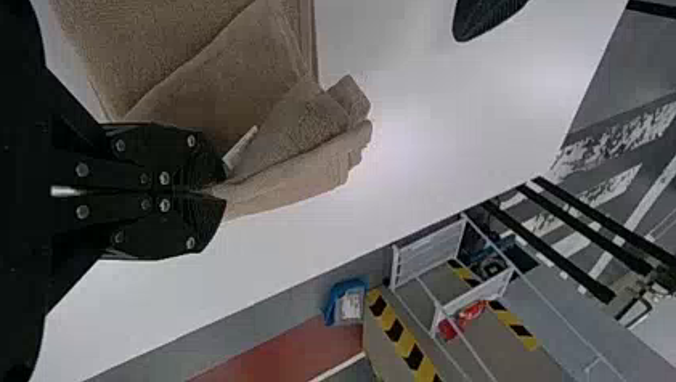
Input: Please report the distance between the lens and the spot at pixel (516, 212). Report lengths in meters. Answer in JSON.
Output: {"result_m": 2.70}
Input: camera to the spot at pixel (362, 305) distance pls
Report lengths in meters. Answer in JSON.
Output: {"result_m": 2.09}
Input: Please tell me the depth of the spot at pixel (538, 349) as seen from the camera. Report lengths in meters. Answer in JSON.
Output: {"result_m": 1.97}
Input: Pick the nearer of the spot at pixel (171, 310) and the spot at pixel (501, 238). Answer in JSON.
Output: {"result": "spot at pixel (171, 310)"}
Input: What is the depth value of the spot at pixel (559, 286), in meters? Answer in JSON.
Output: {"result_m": 2.29}
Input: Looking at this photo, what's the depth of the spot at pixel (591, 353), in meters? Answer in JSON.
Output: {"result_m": 1.90}
